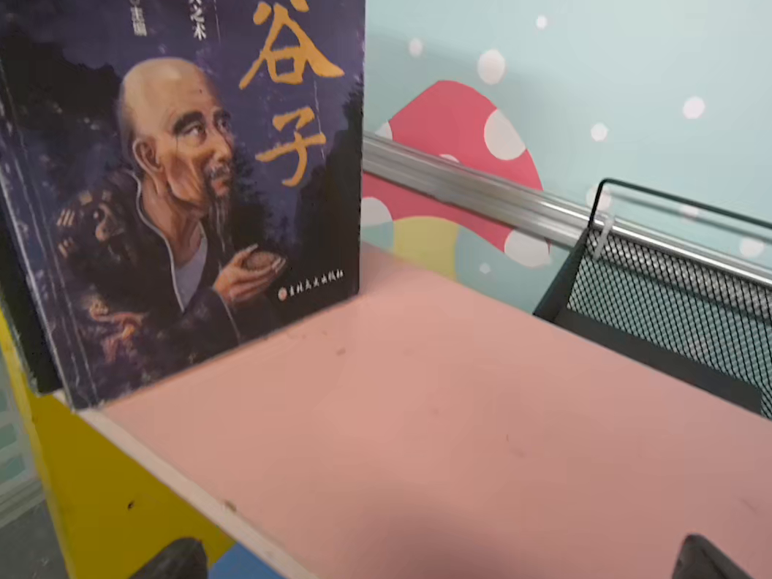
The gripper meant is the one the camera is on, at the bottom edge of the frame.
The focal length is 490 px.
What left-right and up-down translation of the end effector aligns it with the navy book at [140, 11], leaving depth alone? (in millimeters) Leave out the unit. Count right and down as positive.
(-105, -93)

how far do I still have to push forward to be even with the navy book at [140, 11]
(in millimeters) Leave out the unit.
141

